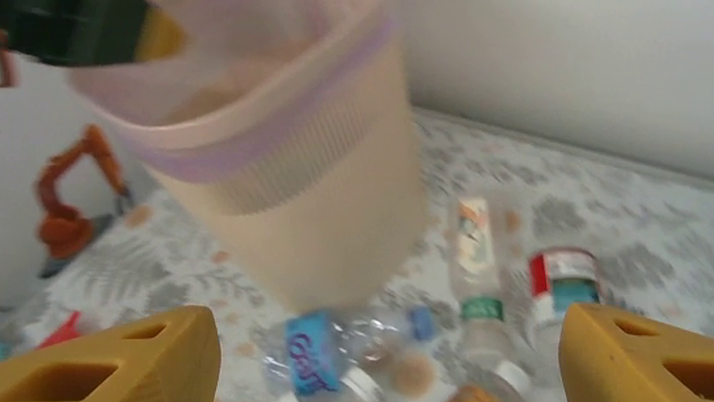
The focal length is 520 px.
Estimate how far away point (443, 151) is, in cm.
68.8
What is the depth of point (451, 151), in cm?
68.4
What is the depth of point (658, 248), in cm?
51.6
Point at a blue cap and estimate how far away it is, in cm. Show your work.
Pixel: (421, 317)
Opposite edges: (418, 307), (427, 340)
Size in the image = √((427 − 418)² + (340 − 307)²) = 34 px
Real size ≈ 3.1 cm
Distance from the camera = focal length × real size / size in the image = 520 × 3.1 / 34 = 47.4 cm
